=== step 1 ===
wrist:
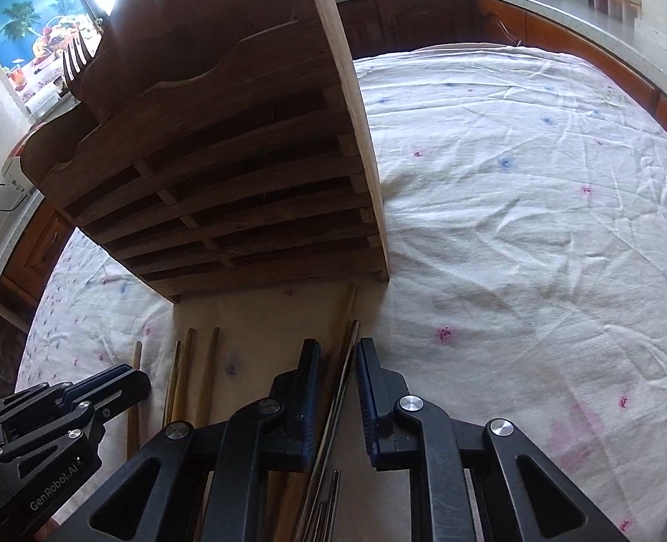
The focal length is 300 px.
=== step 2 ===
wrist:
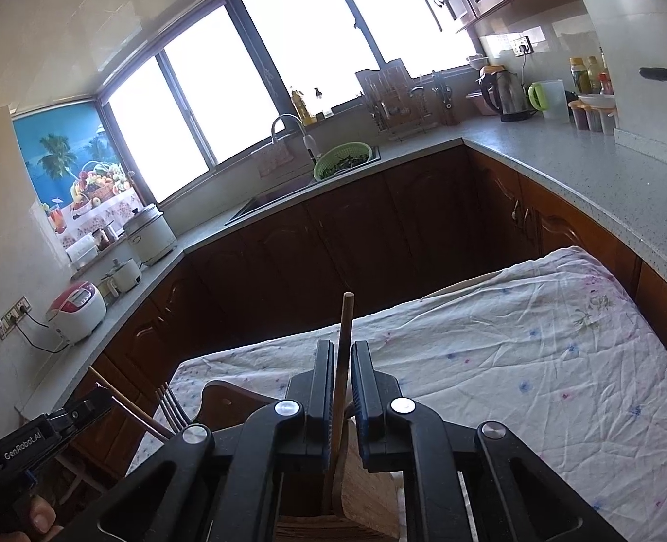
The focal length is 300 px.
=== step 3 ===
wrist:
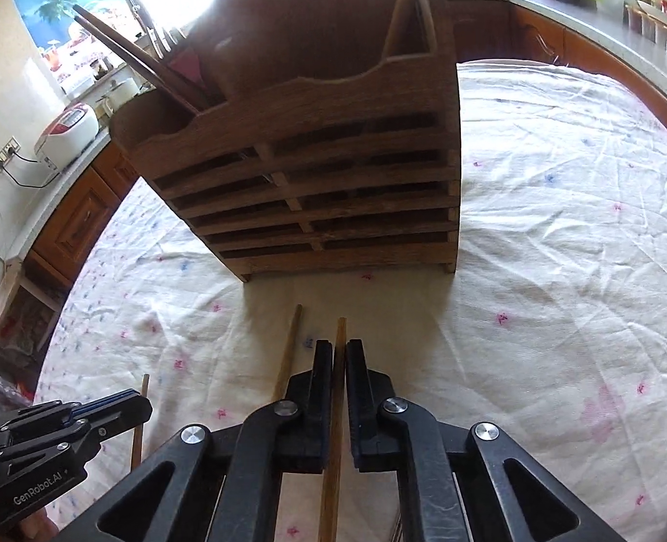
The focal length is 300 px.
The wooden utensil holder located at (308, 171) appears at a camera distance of 12 centimetres.
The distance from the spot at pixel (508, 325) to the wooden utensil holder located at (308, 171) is 12 centimetres.
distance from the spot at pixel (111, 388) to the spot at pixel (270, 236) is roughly 19 centimetres
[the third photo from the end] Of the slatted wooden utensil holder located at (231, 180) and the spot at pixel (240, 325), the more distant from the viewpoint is the spot at pixel (240, 325).
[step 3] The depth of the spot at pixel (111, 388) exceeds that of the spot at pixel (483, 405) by 7 centimetres.
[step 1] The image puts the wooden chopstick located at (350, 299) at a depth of 14 centimetres.
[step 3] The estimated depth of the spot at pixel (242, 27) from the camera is 11 centimetres.
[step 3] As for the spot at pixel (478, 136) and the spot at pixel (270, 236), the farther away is the spot at pixel (478, 136).
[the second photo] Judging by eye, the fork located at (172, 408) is 20 centimetres from the camera.
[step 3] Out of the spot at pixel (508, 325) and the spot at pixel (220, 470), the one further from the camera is the spot at pixel (508, 325).
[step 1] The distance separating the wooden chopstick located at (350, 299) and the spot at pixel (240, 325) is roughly 6 centimetres.
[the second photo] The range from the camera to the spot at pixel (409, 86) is 128 centimetres.
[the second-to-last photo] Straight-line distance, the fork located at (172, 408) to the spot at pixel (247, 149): 193 centimetres.
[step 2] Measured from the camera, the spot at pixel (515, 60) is 105 centimetres away.
